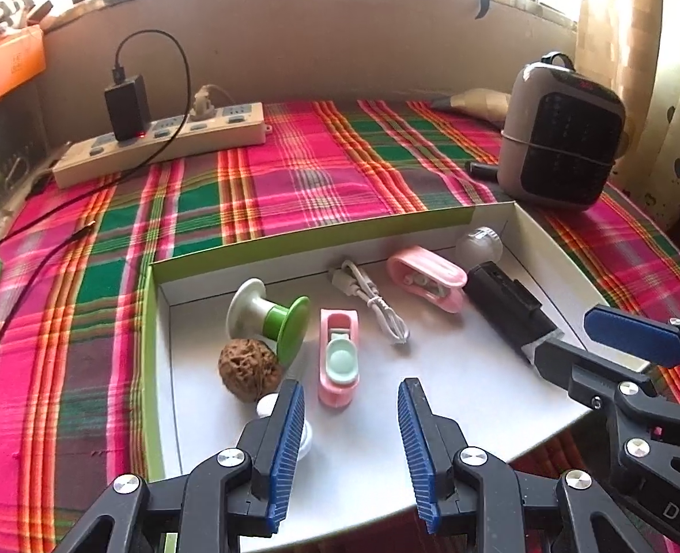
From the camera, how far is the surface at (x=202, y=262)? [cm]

18.3

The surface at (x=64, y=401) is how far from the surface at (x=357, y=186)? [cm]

26.6

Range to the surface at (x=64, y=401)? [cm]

14.7

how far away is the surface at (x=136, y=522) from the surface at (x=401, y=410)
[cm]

8.5

